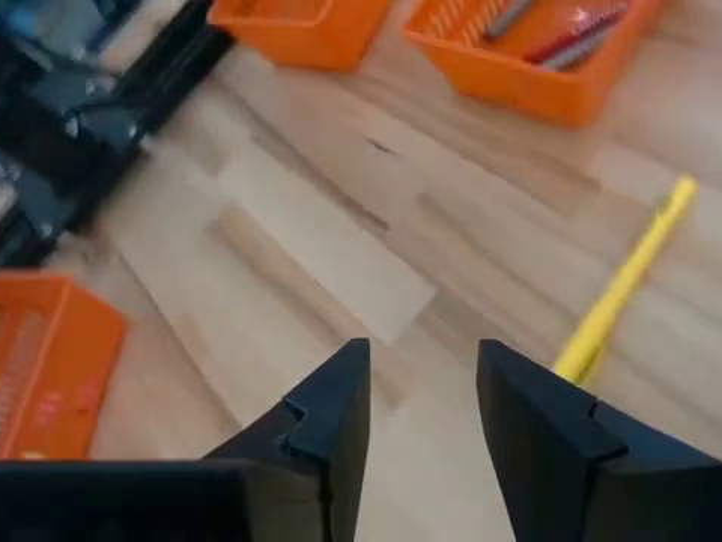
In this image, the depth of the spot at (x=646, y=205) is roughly 9.2 inches.
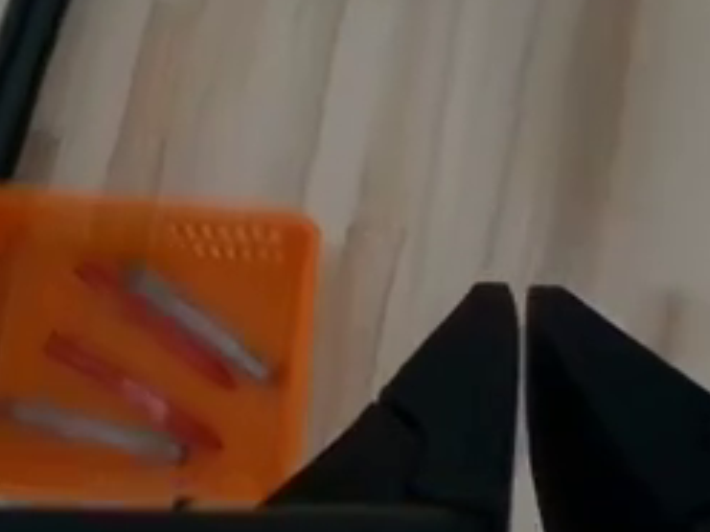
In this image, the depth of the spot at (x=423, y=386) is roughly 3.1 inches.
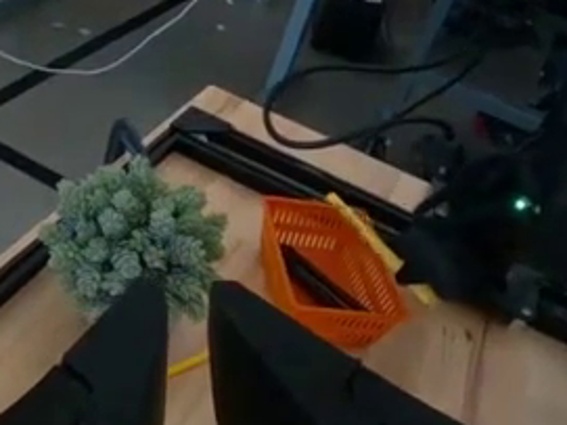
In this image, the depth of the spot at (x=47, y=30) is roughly 106.7 inches.
